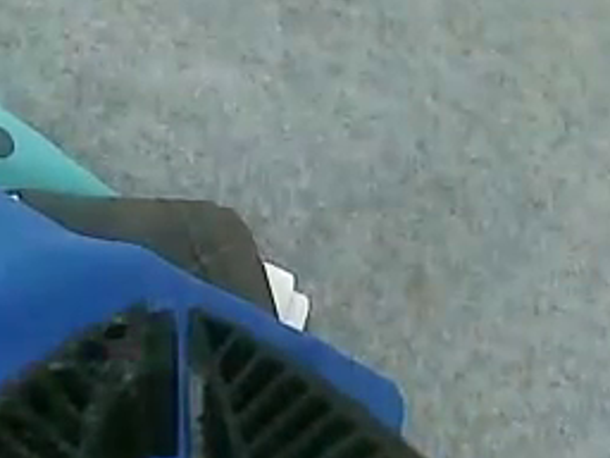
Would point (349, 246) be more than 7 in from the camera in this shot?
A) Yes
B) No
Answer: A) Yes
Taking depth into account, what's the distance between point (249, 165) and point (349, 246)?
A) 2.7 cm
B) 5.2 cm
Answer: B) 5.2 cm
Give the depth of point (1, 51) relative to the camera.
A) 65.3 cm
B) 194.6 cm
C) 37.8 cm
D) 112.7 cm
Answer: C) 37.8 cm
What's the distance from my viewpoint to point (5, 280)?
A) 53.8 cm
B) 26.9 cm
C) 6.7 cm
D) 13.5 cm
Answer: B) 26.9 cm
